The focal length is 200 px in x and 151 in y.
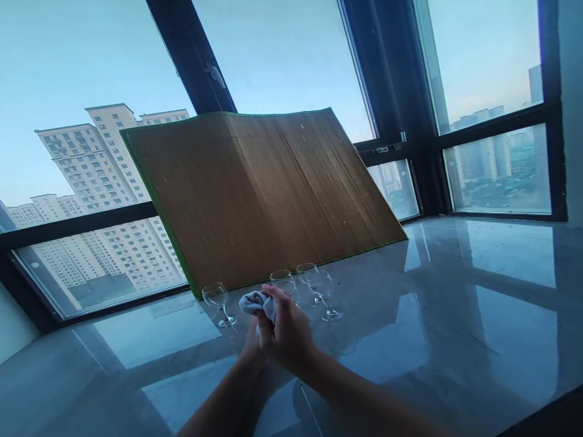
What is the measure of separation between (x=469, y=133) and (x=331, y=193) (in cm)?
68.0

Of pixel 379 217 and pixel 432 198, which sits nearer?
pixel 379 217

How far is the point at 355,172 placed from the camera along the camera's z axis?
0.858 metres

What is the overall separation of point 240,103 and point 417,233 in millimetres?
1233

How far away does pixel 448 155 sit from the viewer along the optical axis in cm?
96.9

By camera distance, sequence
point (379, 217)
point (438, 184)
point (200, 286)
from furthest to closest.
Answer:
point (438, 184), point (379, 217), point (200, 286)

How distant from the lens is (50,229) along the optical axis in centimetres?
63.5

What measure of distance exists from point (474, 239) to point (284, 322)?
1.219 meters

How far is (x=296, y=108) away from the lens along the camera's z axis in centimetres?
86.7

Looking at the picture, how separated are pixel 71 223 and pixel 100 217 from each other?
0.321ft

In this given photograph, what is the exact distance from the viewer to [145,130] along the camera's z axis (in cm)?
64.7

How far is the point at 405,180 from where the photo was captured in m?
1.078

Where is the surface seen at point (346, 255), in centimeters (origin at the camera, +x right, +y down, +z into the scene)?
(20.5, 18.7, 76.9)

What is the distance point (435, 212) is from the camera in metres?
1.101

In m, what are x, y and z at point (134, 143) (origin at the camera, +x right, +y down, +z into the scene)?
(-0.552, -0.350, 0.639)

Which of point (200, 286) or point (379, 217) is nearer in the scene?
point (200, 286)

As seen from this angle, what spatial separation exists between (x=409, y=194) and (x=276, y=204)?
0.772 meters

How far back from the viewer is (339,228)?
77.5cm

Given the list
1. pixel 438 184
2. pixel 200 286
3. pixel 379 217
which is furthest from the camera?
pixel 438 184

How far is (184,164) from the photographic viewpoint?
2.186ft

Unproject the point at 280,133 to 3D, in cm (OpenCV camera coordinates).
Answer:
(-5.0, -45.2, 79.0)

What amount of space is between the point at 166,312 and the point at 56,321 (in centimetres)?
41.4
